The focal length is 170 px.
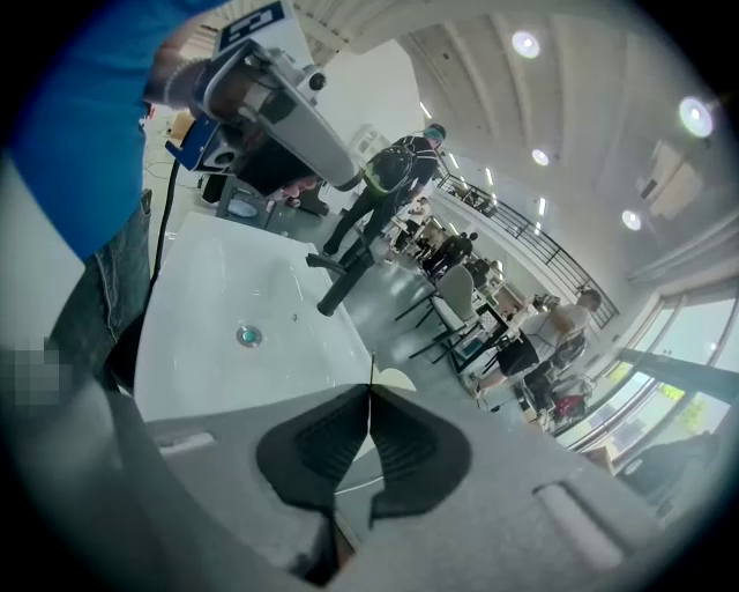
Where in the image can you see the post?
(336, 283)

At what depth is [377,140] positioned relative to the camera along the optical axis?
2859mm

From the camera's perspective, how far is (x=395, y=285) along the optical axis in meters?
2.564

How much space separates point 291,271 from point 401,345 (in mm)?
1258

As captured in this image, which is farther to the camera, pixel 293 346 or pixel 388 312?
pixel 388 312

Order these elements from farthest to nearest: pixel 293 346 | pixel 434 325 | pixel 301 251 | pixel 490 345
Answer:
pixel 434 325
pixel 490 345
pixel 301 251
pixel 293 346

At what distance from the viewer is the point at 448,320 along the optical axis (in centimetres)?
130.8

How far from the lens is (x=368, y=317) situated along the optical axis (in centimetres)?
151.2

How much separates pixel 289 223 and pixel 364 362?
1.908m

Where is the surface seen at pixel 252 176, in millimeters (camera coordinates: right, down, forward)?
(-94, -95, 103)

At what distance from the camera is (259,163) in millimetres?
96

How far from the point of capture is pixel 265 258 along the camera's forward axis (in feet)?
1.393

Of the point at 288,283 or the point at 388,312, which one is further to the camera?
the point at 388,312

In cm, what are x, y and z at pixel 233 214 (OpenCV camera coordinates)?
(-95.4, -57.2, 94.1)

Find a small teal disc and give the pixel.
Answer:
(246, 337)

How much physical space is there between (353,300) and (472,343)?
1.906 metres

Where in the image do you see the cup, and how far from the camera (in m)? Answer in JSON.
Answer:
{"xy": [397, 379], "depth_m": 0.260}

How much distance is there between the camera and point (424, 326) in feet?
6.904

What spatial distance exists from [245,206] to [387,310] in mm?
1596

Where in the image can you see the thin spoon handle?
(373, 363)

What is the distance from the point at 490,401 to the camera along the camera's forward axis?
1779mm
